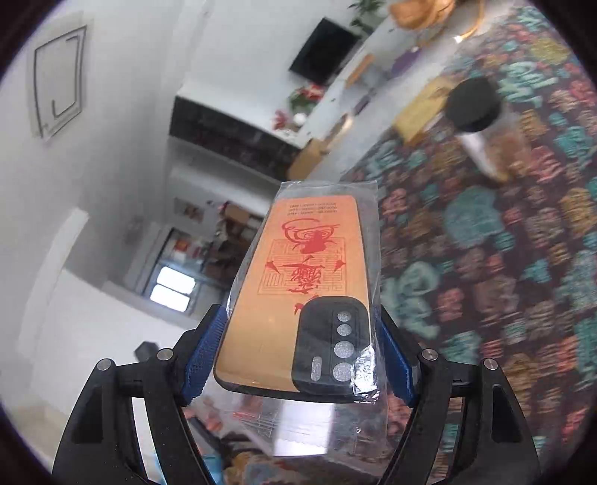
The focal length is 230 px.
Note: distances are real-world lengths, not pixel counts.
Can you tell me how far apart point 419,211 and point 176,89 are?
3580 mm

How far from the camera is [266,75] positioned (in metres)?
2.351

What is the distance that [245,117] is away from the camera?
2896 millimetres

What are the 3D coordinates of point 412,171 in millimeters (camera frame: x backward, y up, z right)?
(-390, 148, 228)

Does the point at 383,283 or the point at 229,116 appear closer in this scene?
the point at 383,283

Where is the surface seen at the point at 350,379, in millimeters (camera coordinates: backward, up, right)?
(-75, -50, 21)

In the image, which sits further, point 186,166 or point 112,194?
point 186,166

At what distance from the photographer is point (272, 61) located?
2184 mm

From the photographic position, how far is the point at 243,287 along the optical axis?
0.382ft

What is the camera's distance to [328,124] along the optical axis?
266.0 cm

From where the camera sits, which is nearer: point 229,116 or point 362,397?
point 362,397

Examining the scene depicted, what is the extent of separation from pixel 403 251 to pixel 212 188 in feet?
14.517

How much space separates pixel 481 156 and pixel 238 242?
446.0 centimetres

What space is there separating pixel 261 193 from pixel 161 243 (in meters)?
2.785

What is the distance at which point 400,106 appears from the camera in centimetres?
147.0

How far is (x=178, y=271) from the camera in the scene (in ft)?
16.184

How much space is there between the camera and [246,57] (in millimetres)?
2150

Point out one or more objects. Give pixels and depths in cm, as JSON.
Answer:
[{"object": "orange phone case", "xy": [298, 283], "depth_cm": 11.2}, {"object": "plastic sleeve", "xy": [368, 373], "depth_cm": 7.6}]
